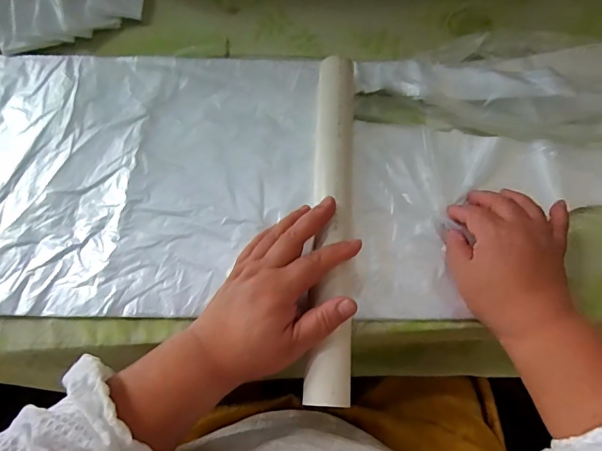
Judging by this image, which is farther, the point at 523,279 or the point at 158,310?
the point at 158,310

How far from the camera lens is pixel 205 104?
0.493 meters

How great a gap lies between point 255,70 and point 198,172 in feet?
0.499

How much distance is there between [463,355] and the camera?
48.8 centimetres

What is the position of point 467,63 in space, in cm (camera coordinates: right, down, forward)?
(20.4, -19.7, 51.4)

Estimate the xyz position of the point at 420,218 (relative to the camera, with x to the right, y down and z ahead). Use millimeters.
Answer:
(123, -7, 431)

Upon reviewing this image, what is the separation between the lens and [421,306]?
0.398 metres

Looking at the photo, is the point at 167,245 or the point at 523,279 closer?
the point at 523,279

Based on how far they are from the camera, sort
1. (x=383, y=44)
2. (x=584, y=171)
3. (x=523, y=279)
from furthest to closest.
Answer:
(x=383, y=44)
(x=584, y=171)
(x=523, y=279)

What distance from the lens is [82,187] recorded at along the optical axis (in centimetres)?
45.2

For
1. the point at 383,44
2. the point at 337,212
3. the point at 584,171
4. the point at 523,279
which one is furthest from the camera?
the point at 383,44

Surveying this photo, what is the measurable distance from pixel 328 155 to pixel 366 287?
0.138 meters

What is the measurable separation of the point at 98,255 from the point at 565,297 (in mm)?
420

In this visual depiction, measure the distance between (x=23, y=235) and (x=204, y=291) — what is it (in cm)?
19.5

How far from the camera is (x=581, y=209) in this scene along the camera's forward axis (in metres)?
0.430

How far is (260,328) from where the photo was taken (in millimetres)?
327

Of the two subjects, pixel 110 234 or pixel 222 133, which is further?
pixel 222 133

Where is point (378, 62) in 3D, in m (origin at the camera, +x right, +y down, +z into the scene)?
(0.094, -0.198, 0.512)

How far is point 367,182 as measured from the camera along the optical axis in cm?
44.8

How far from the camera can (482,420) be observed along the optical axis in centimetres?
46.4

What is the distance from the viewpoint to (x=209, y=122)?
487 millimetres

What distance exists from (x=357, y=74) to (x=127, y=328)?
0.371m

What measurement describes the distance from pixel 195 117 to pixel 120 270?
0.628ft
